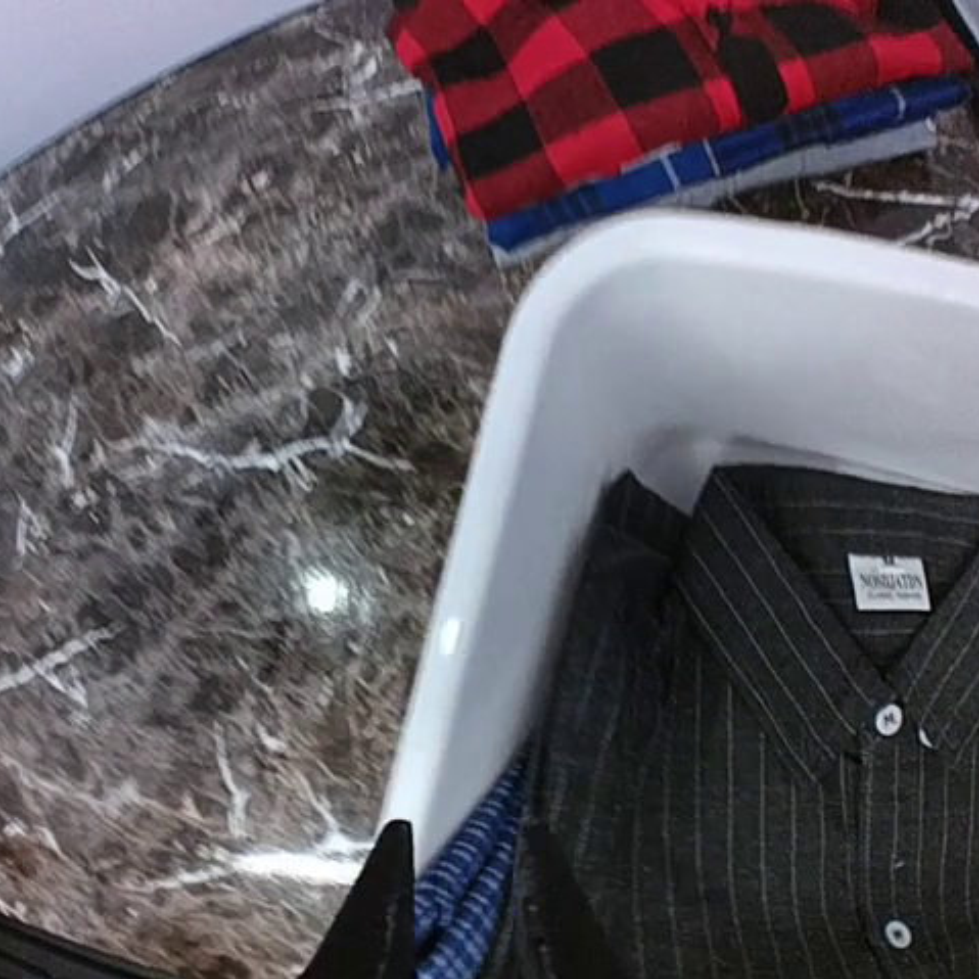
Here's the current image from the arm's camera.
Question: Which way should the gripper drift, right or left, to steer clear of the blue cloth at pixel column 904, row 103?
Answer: Left

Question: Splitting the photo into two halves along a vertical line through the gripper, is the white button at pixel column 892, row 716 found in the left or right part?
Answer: Right

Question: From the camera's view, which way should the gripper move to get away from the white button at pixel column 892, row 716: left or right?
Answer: Left

